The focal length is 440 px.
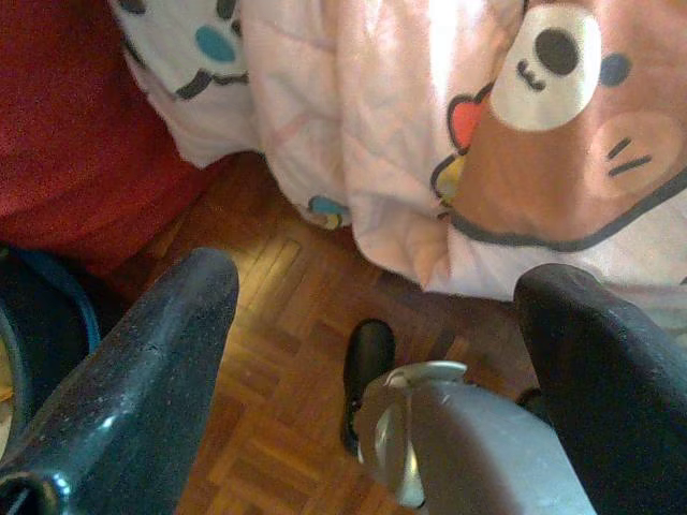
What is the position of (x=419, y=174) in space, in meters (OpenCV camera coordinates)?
(0.045, -0.048, 0.252)

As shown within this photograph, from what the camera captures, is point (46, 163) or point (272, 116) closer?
point (272, 116)

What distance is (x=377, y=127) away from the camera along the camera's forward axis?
242 millimetres

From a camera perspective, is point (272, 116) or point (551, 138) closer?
point (551, 138)

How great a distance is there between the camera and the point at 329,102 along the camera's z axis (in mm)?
249

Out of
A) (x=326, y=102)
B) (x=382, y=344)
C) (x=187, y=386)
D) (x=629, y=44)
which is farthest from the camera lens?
(x=382, y=344)

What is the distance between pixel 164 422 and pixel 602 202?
21.7cm

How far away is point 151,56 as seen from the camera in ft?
0.959

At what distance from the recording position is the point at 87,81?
13.88 inches

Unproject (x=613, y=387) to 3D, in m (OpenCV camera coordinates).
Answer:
(0.043, 0.021, 0.067)

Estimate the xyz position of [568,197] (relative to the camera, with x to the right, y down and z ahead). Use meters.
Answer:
(0.111, -0.029, 0.211)

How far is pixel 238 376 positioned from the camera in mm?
629

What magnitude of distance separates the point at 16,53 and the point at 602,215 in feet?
1.272

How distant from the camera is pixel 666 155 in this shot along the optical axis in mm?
193

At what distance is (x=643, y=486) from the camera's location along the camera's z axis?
6.3 centimetres

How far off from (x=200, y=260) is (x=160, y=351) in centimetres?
3.1

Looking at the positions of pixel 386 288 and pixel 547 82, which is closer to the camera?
pixel 547 82

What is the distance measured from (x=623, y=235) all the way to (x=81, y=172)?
430 millimetres

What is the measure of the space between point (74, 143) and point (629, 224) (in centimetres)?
41.8

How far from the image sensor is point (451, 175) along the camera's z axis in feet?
0.791

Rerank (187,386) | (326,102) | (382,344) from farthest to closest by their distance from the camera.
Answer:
(382,344) → (326,102) → (187,386)

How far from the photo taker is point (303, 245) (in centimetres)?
63.5

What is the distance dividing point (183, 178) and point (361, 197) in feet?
1.000
